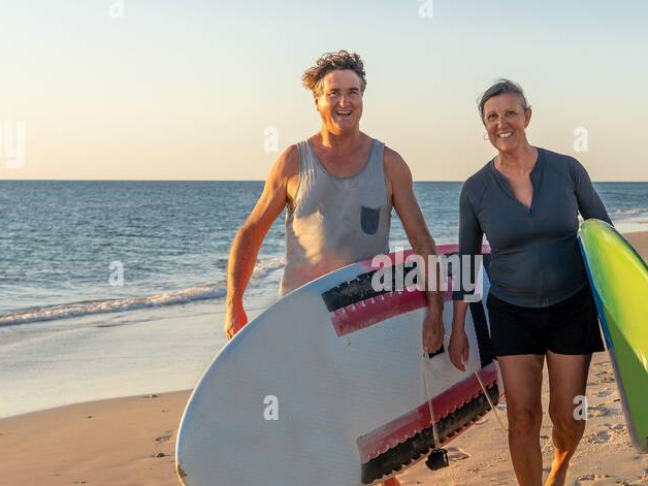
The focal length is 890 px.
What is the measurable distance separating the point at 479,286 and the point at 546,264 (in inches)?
25.1

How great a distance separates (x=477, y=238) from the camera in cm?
368

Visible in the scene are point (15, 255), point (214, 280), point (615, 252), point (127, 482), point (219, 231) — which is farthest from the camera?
point (219, 231)

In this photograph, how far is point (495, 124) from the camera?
3.47 metres

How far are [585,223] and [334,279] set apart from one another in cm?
105

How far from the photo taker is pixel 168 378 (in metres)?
7.74

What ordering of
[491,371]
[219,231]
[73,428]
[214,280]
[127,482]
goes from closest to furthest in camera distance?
[491,371] → [127,482] → [73,428] → [214,280] → [219,231]

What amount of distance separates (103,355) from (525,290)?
650cm

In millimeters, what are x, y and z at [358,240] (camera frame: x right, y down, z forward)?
(149, -8, 3764)

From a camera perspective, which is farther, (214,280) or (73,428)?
(214,280)

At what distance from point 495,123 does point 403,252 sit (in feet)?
2.54

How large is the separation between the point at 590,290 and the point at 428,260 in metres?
0.66

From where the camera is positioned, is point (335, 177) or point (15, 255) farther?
point (15, 255)

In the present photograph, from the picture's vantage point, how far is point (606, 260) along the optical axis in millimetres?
3365

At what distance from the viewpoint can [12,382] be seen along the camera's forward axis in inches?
315

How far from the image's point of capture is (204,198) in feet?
266

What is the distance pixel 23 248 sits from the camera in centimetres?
2594

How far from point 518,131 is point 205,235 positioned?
29.2 meters

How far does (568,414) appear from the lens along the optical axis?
349cm

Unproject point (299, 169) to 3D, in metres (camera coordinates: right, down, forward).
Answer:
(-0.09, -0.29, 3.67)

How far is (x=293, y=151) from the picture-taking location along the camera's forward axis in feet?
12.1

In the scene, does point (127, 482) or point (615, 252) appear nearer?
point (615, 252)

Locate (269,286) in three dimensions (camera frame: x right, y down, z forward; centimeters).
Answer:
(-91, 75, 1553)
